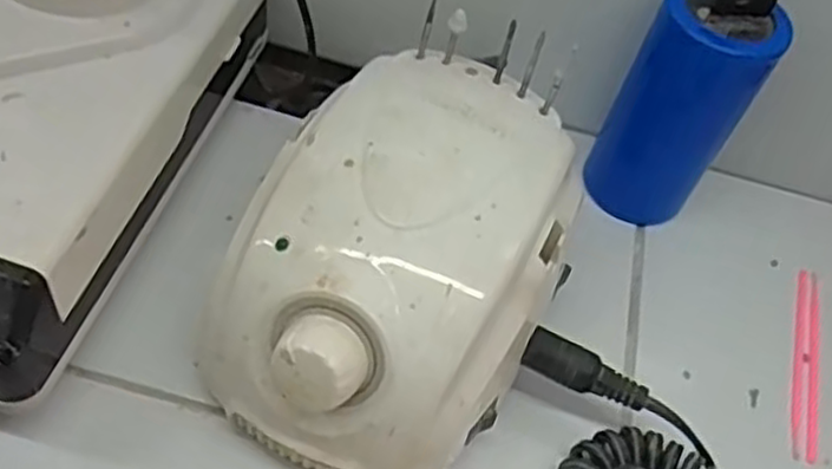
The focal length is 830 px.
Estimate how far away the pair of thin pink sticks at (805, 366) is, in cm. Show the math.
Opposite edges: (804, 269), (804, 461)
Actual size ≈ 8.0 cm
Apparent size = 461 - 269 = 192 px
Distance from the camera = focal length × actual size / apparent size = 830 × 8.0 / 192 = 34.6 cm
